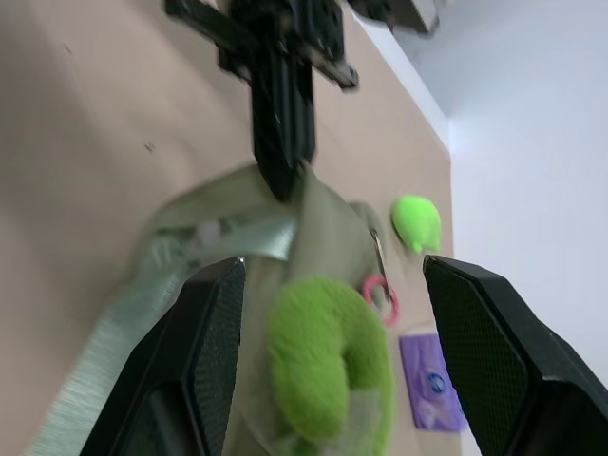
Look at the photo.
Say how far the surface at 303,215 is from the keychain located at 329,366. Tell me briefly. Roughly 6.9 cm.
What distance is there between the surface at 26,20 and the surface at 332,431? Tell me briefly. Around 29.6 cm, point to point.
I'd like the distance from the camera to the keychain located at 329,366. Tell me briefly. 11.1 cm.
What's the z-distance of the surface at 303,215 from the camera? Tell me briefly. Around 16.1 cm.
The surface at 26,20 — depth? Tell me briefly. Close to 23.7 cm.
